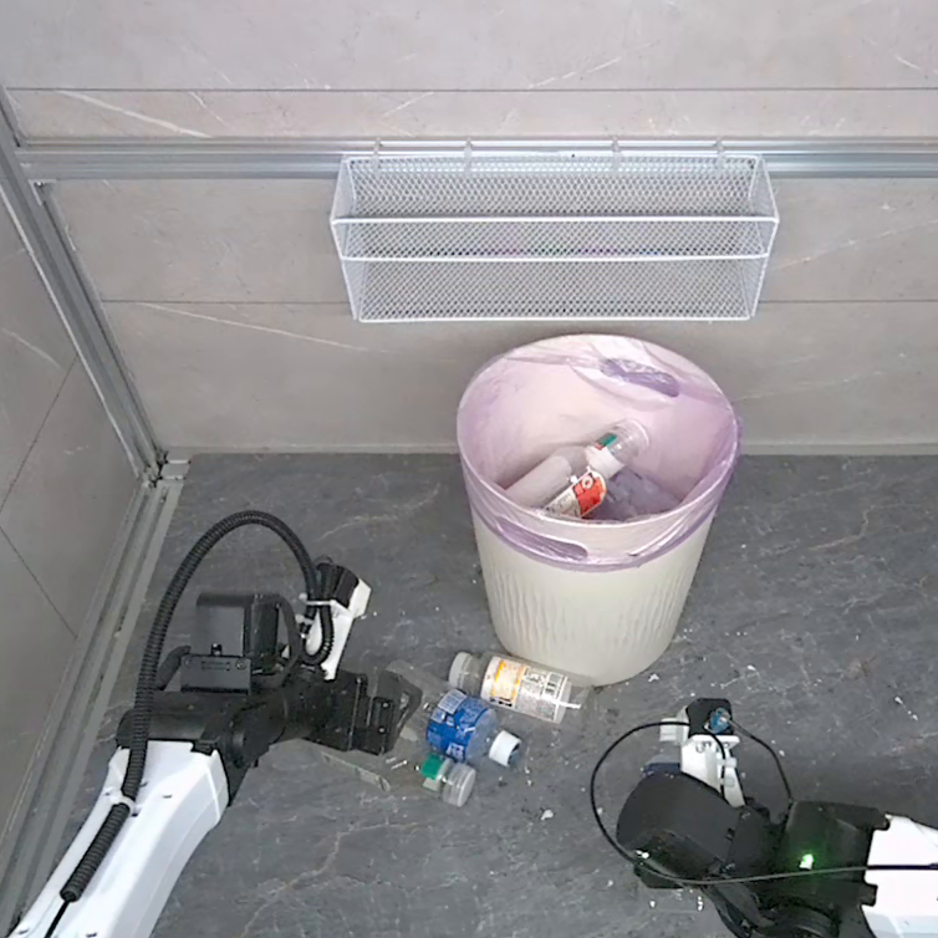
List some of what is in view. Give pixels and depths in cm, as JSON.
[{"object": "green band clear bottle", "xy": [457, 783], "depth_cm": 88.6}, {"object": "pink bin liner bag", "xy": [575, 448], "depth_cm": 97.9}, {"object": "cream ribbed trash bin", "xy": [625, 625], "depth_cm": 90.0}]
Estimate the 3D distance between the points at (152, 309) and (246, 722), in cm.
69.2
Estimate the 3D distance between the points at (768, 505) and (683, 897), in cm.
51.8
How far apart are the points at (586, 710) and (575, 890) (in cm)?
18.3
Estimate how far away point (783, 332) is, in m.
1.11
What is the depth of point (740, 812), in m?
0.60
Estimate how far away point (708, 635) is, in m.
1.05
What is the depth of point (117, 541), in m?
1.20
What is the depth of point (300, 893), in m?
0.86
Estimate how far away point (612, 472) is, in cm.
96.9
